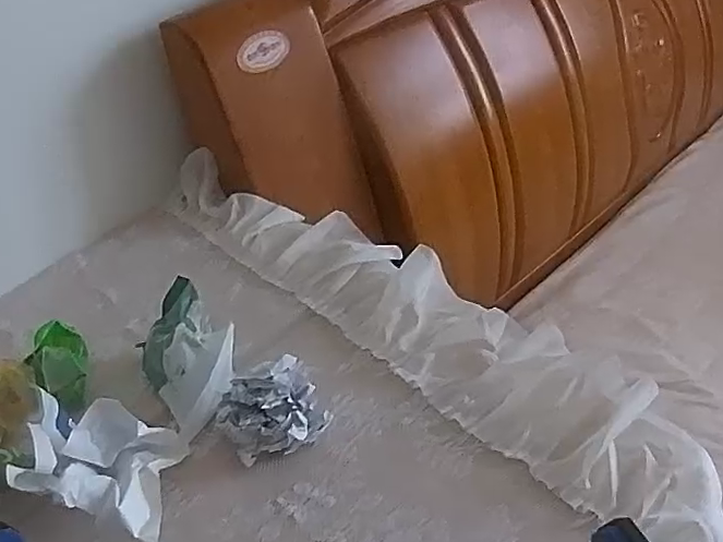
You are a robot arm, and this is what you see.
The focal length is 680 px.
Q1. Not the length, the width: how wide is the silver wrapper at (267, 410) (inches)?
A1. 2.5

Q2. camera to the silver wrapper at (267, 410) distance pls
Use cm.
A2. 40.8

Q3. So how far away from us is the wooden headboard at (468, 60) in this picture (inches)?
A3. 28.5

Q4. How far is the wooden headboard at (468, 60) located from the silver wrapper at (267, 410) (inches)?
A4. 20.8

